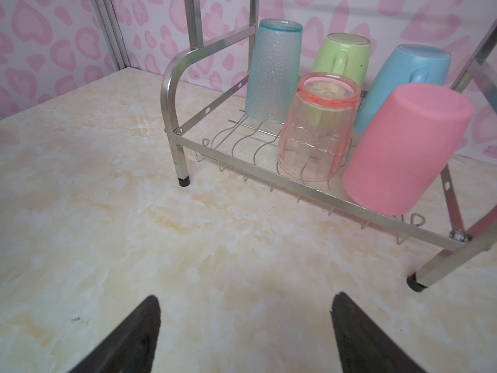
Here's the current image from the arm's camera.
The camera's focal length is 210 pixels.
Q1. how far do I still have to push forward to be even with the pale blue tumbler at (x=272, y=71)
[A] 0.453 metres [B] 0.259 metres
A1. B

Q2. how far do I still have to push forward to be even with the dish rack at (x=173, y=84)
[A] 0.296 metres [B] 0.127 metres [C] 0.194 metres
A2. C

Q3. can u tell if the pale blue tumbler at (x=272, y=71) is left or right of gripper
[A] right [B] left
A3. A

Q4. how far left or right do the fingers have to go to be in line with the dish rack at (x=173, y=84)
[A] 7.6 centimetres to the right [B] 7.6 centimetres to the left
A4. B

